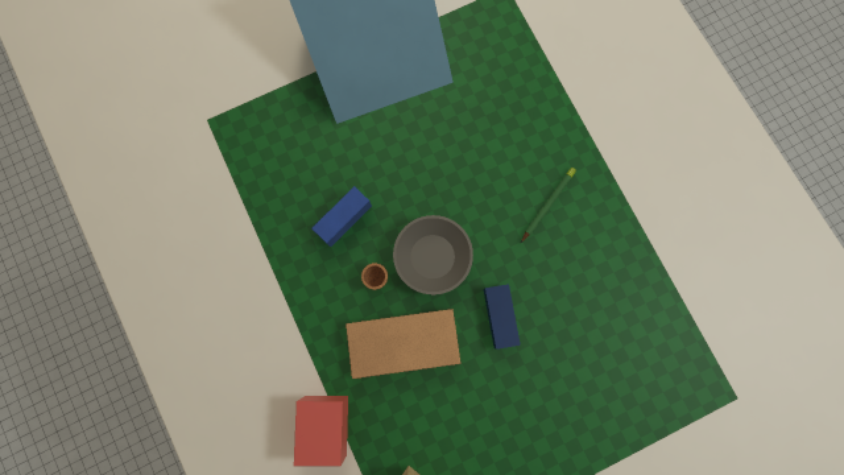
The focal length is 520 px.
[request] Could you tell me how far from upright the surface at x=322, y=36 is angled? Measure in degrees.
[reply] 45
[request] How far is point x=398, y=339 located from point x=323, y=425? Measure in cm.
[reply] 12
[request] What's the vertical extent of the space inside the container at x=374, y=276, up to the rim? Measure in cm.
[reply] 2
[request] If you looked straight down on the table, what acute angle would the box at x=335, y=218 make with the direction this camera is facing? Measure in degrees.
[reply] 43
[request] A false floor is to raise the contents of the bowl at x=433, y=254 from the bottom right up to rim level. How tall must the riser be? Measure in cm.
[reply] 2
